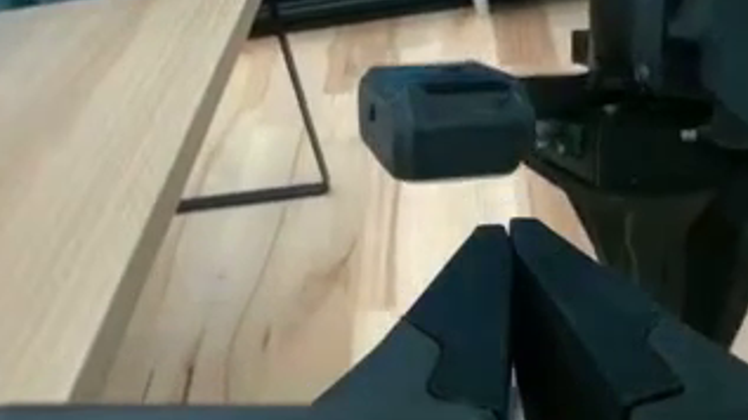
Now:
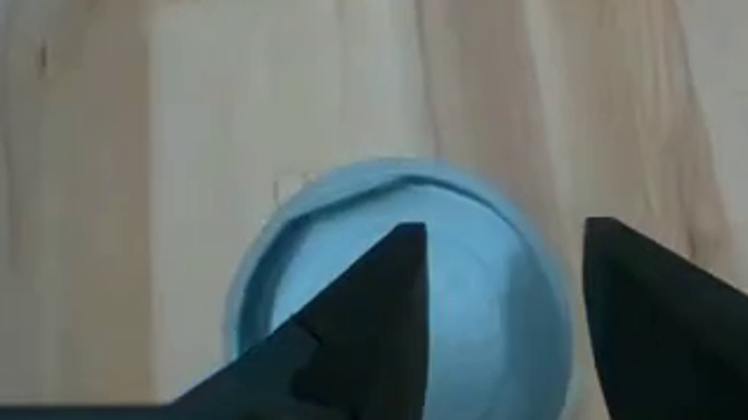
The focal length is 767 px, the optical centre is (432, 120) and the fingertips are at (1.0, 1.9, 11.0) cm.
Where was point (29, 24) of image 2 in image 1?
[259, 316]
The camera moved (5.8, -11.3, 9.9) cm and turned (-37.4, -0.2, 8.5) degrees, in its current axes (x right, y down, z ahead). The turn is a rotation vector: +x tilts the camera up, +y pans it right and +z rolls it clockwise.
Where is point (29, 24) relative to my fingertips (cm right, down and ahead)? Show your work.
Same point in image 1: (259, 316)
Lens distortion: small
Without the rotation = (259, 316) rotated by (37.4, 0.2, -8.5) degrees = (247, -179)
Disparity in x = 247 - 29 = 218 px
Pixels from centre = 247 - 432 = -185 px
Depth = (focal length × move right - pixels from centre × move ahead) / disparity = (767 × 5.8 - (-185) × 9.9) / 218 = (4448.6 - (-1831.5)) / 218 = 6280.1 / 218 = 28.8 cm
Right of the camera ≈ -15.3 cm
Down from the camera ≈ -3.6 cm
From the fingertips = (right, down, depth) - fingertips = (-15.3, -3.6, 28.8) - (1.0, 1.9, 11.0) = (-16.3, -5.5, 17.8) cm
Is that point where the fingertips would close? no
